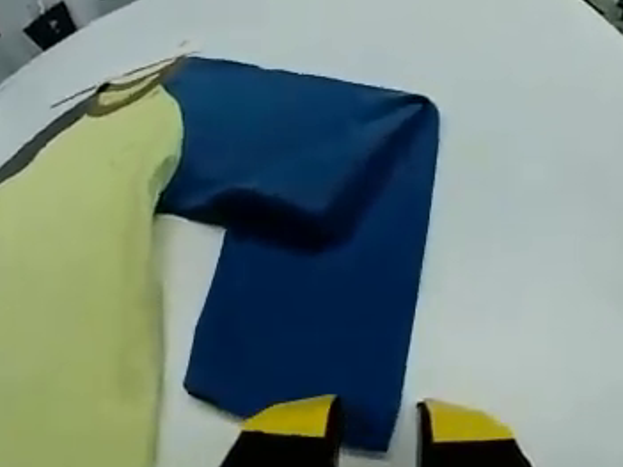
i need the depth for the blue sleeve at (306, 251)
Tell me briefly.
Roughly 0.172 meters from the viewpoint.
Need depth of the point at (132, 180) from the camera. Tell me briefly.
Around 0.245 meters.
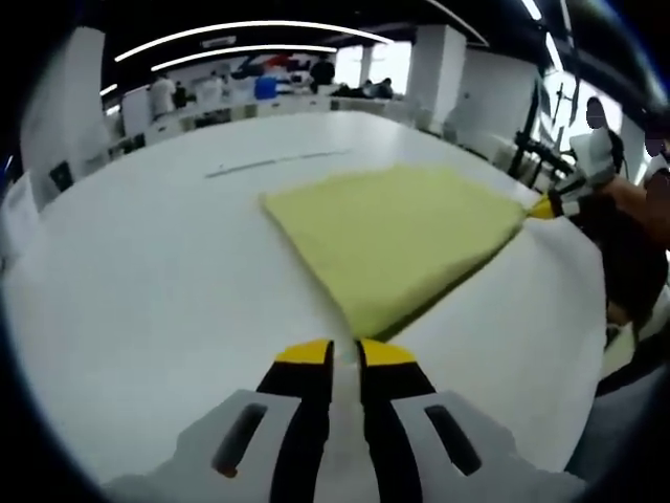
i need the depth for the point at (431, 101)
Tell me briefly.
Roughly 3.262 meters from the viewpoint.
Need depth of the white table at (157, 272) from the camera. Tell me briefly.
Around 0.150 meters.
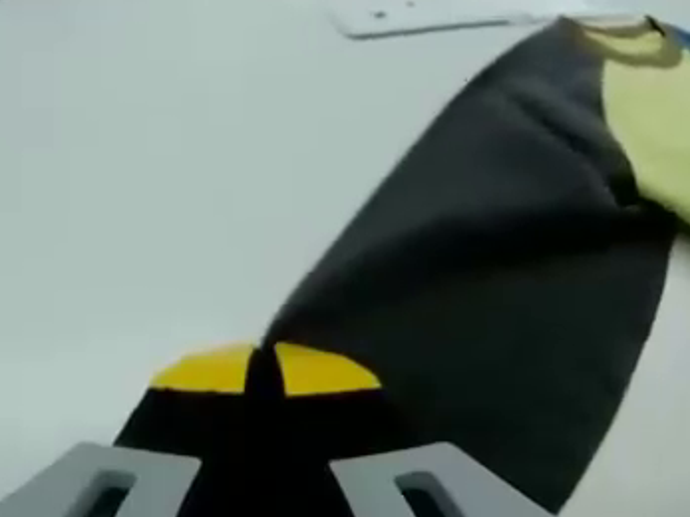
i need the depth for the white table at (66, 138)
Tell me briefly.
Roughly 0.202 meters from the viewpoint.
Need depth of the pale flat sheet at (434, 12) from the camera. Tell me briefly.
Around 0.273 meters.
